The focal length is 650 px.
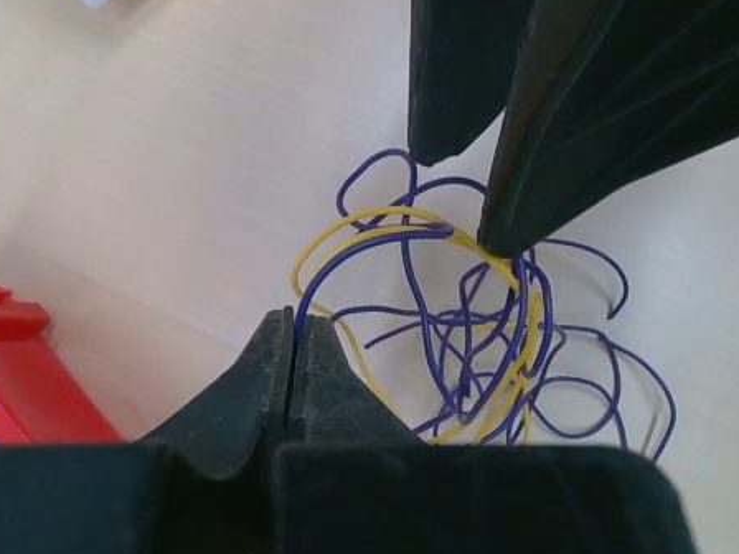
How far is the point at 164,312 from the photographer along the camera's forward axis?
28.5 centimetres

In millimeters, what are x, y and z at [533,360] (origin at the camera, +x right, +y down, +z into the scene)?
(66, 33, 267)

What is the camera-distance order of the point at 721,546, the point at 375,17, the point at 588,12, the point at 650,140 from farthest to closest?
the point at 375,17, the point at 721,546, the point at 650,140, the point at 588,12

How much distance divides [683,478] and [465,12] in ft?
0.697

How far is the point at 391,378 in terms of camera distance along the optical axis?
275 millimetres

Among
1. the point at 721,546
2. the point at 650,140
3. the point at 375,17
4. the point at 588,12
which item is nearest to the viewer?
the point at 588,12

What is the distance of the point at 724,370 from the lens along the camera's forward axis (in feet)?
0.877

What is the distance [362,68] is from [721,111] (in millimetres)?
193

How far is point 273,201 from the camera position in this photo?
0.286 meters

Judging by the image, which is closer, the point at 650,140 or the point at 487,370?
the point at 650,140

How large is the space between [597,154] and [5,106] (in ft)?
0.944

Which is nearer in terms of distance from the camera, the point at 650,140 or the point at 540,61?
the point at 540,61

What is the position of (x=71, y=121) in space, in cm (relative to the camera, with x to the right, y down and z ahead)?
(-14.2, -7.5, 29.6)

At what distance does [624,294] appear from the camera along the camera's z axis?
0.272 metres

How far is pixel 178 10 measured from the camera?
0.978 ft

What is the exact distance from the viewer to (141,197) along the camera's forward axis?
290 millimetres

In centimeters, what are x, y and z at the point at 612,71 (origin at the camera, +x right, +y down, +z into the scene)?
(3.8, -3.2, 10.1)

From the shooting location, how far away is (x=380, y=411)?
0.089m

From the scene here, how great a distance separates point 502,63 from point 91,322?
219 millimetres

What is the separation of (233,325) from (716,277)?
0.664 ft

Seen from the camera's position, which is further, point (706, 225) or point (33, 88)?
point (33, 88)

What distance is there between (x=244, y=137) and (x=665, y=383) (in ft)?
0.678

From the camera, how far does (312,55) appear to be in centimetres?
29.1
